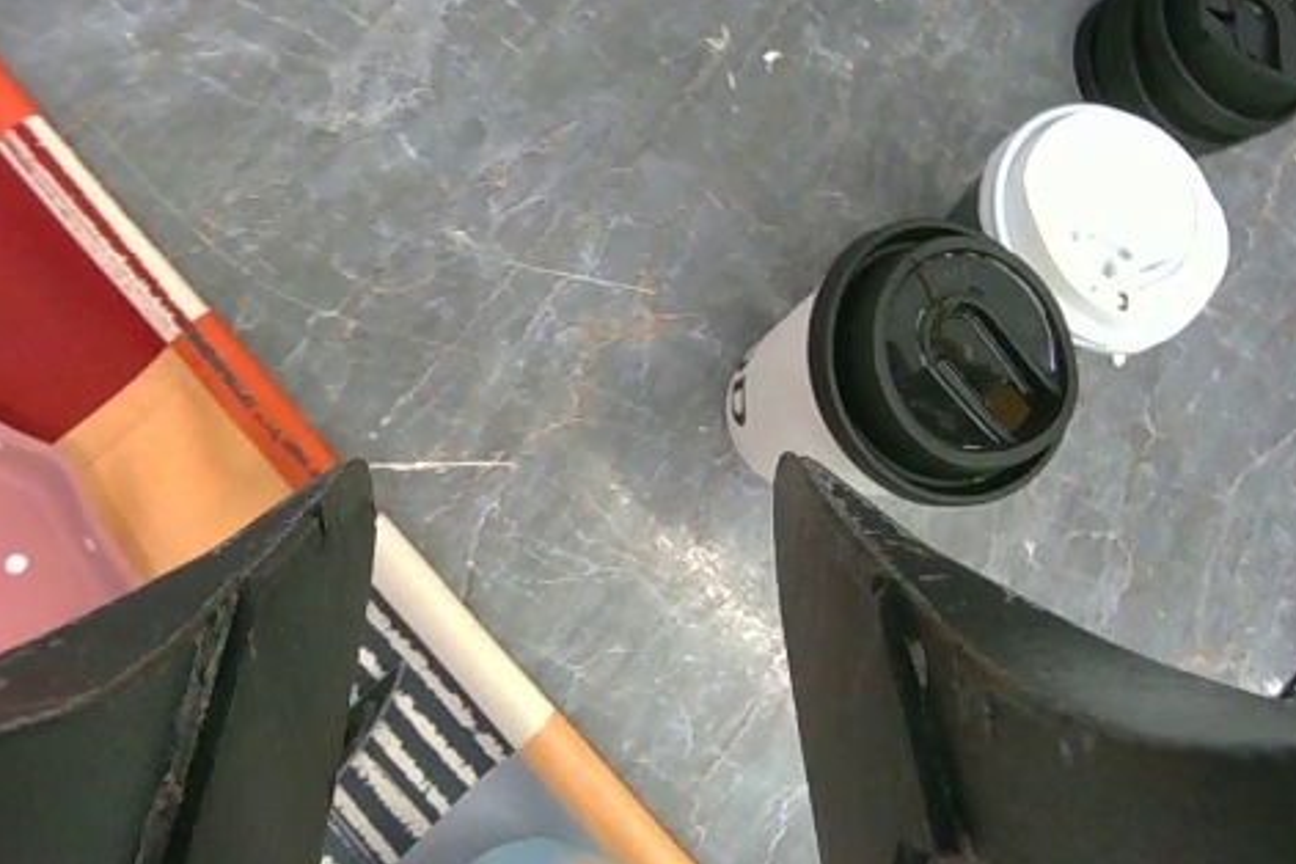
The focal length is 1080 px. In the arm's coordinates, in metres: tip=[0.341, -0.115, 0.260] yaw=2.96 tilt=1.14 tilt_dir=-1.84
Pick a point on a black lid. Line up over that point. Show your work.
Black lid: pixel (942, 375)
Spot straight below the gripper: (444, 565)
Error right in the image ≈ 0.133 m
Error up in the image ≈ 0.049 m
Image right, in the arm's axes = (cos(yaw), sin(yaw)) = (cos(2.96), sin(2.96)) = (-0.984, 0.181)
Image up, in the arm's axes = (-sin(yaw), cos(yaw)) = (-0.181, -0.984)
Move = error right × image right + error up × image up = 0.133 × (-0.984, 0.181) + 0.049 × (-0.181, -0.984) = (-0.140, -0.024) m
Target = tip + move = (0.341, -0.115) + (-0.140, -0.024) = (0.201, -0.139) m
Length of the move = √((-0.140)² + (-0.024)²) = 0.142 m
Lined up before moving (within 0.02 m)? 0.142 ≥ 0.02, so no
